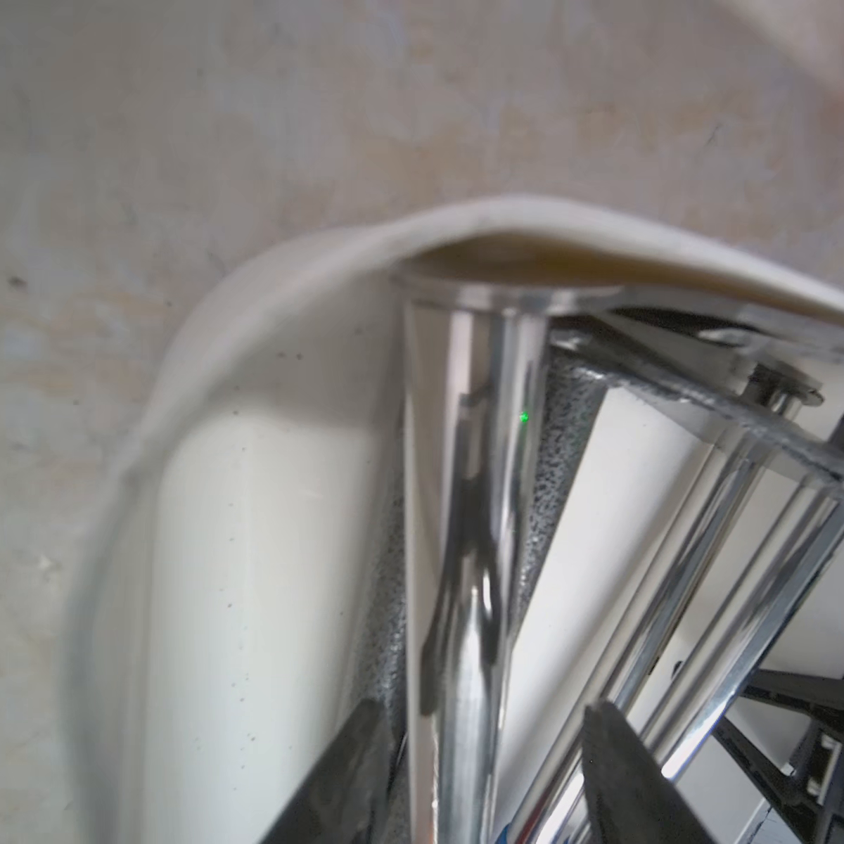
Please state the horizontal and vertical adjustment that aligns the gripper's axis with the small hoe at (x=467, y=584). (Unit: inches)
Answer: 0.0 inches left, 1.4 inches up.
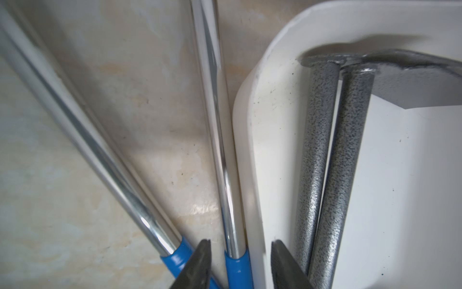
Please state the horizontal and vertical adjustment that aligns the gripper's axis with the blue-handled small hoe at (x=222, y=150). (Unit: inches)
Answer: 0.4 inches left, 1.0 inches up.
